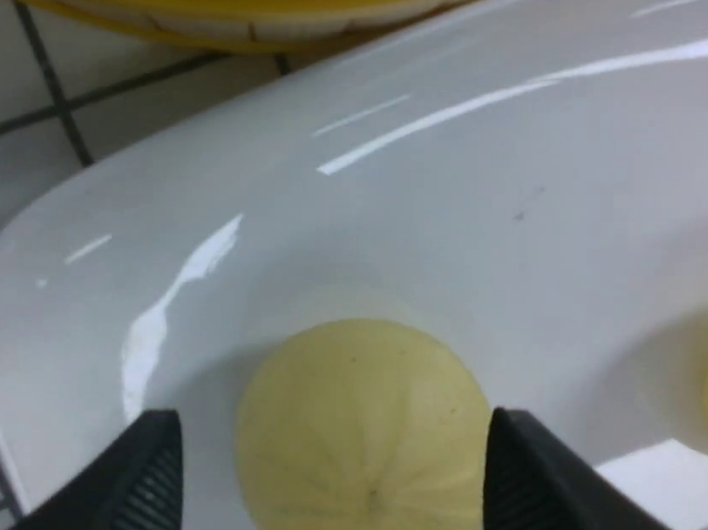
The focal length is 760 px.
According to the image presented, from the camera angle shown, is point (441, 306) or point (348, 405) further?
point (441, 306)

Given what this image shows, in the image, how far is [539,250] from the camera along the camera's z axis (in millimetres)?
188

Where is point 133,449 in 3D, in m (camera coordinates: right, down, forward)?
(-0.028, 0.024, 0.096)

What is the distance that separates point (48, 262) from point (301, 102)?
65 mm

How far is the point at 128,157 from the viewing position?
6.27 inches

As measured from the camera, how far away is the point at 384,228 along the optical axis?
180 millimetres

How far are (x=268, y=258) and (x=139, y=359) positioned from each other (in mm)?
38

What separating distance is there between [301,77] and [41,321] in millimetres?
78

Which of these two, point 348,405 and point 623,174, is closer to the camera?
point 348,405

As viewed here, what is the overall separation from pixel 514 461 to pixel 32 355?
0.365ft

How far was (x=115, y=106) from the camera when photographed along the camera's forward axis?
0.561 ft

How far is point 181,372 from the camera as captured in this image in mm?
178

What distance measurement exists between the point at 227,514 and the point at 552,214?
107mm

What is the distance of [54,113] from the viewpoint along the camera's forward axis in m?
0.17

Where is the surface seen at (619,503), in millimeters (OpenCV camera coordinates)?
(31, 28, 91)

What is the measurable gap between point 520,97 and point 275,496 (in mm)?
103

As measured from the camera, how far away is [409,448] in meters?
0.15

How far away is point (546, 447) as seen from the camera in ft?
0.34

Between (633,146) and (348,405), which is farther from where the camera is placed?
(633,146)

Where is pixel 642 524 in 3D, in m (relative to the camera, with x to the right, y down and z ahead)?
(0.032, 0.029, 0.087)

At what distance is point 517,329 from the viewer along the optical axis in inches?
7.52
